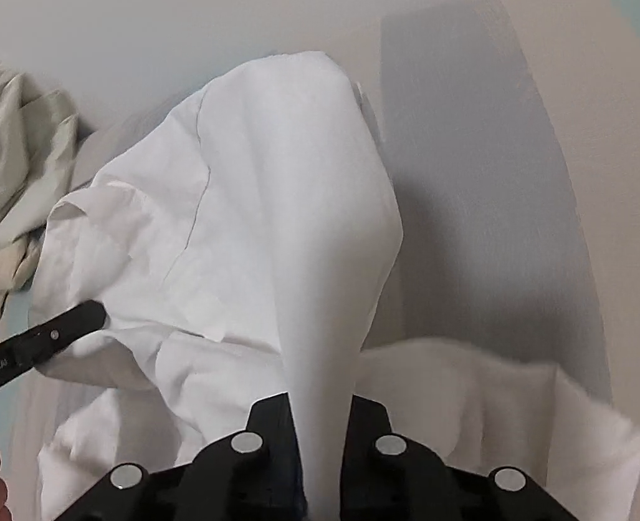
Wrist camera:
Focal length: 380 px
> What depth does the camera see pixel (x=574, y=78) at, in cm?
28.3cm
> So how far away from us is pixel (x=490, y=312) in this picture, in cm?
25.2cm
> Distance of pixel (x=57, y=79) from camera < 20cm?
no
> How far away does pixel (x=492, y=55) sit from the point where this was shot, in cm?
32.9cm
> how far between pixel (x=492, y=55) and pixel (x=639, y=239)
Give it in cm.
23.3cm
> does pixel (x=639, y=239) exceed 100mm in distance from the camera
yes
